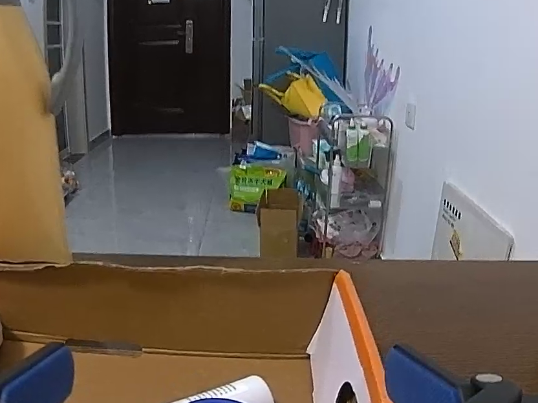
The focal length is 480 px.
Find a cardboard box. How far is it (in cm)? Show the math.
Pixel: (281, 206)
Edges: (258, 223), (298, 223)
Size in pixels = 298 - 258 = 40 px
Physical size ~ 16.7 cm
Depth = focal length * physical size / size in pixels = 480 * 16.7 / 40 = 200.4 cm
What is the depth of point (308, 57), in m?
2.416
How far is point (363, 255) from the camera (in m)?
2.020
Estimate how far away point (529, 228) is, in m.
0.881
